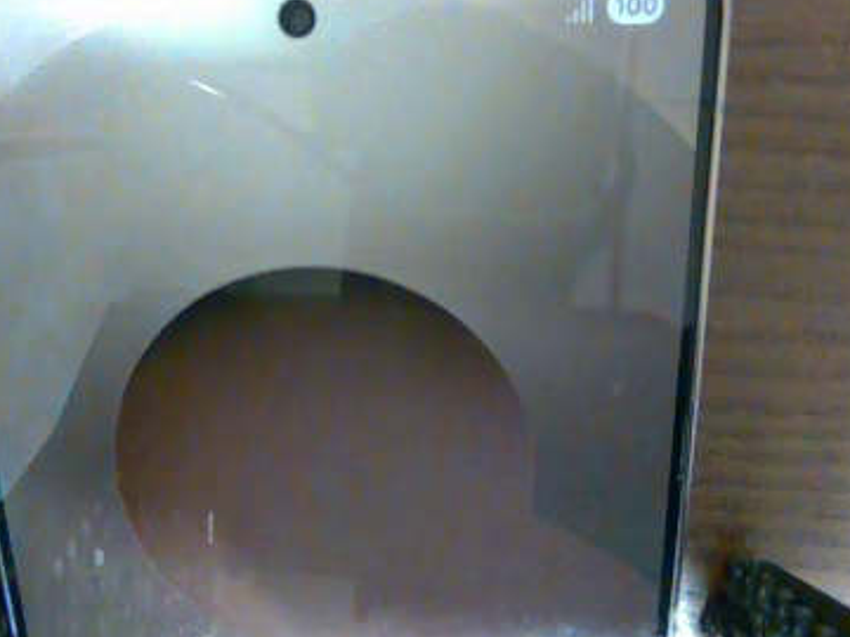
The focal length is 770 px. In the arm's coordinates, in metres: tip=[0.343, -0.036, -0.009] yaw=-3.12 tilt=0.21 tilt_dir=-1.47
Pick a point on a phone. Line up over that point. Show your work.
Phone: pixel (322, 178)
Spot straight below the gripper: (386, 602)
Gap right in the image ~ -0.007 m
Gap up in the image ~ 0.052 m
Image right, in the arm's axes = (cos(yaw), sin(yaw)) = (cos(-3.12), sin(-3.12)) = (-1.000, -0.022)
Image up, in the arm's axes = (-sin(yaw), cos(yaw)) = (0.022, -1.000)
Move = gap right * image right + gap up * image up = -0.007 * (-1.000, -0.022) + 0.052 * (0.022, -1.000) = (0.008, -0.052) m
Goal = tip + move = (0.343, -0.036) + (0.008, -0.052) = (0.351, -0.088) m
Distance to move = sqrt(0.008**2 + (-0.052)**2) = 0.053 m
Lined up already (within 0.02 m)? 0.053 >= 0.02, so no
